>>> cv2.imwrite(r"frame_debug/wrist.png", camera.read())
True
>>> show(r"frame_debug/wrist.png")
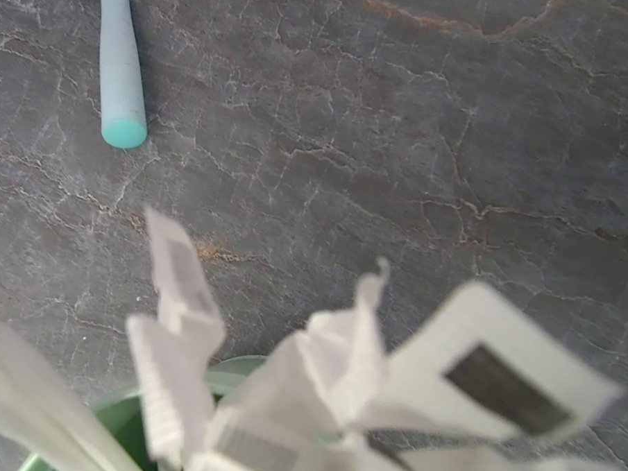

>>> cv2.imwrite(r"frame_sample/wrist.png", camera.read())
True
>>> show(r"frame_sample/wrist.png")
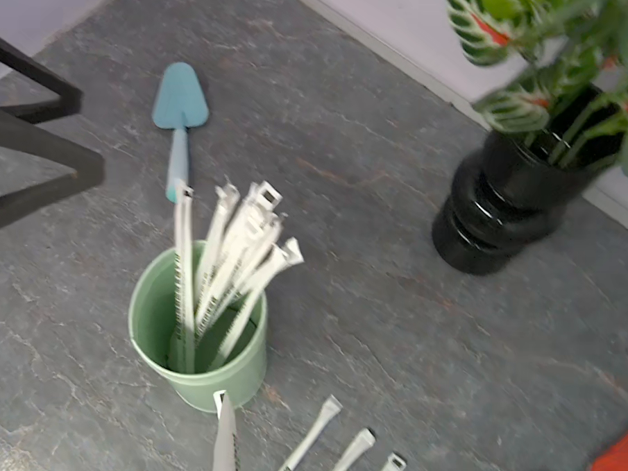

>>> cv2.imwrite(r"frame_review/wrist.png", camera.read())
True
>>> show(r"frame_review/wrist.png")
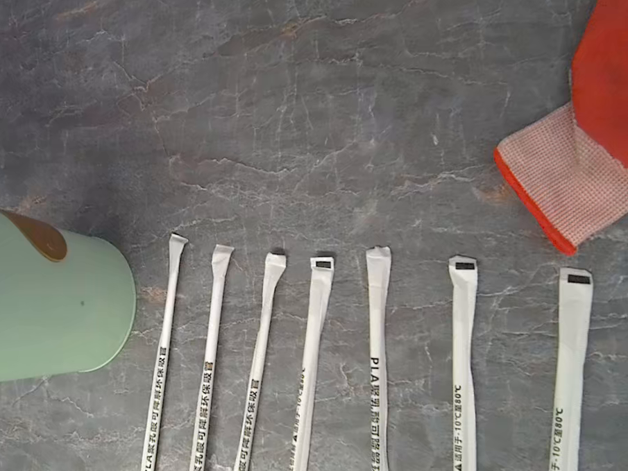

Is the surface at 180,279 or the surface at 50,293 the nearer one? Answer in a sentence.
I'd say the surface at 50,293.
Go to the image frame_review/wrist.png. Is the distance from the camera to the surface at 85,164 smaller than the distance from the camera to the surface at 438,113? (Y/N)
N.
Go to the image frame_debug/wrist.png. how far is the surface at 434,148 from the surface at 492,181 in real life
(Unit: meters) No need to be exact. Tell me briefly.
About 0.03 m apart.
